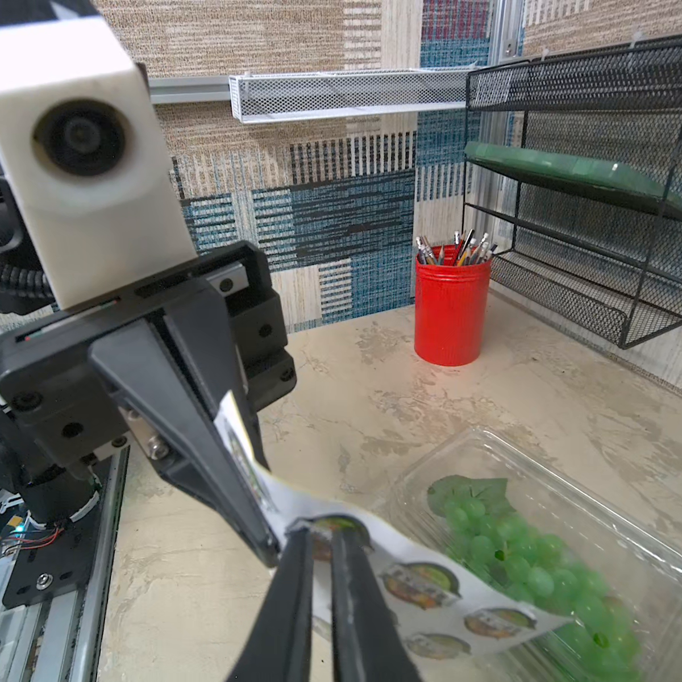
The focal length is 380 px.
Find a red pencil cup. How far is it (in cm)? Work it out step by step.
Pixel: (452, 290)
Edges: (450, 366), (453, 266)
Span in the image = sqrt((453 - 450)**2 + (366 - 266)**2) = 100 px
True span ~ 15.1 cm
Distance from the camera = focal length * true span / span in the image = 380 * 15.1 / 100 = 57.4 cm
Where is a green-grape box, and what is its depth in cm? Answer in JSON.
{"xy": [478, 500], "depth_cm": 34.2}
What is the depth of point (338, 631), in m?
0.069
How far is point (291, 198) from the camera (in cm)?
69.3
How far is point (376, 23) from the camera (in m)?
0.620
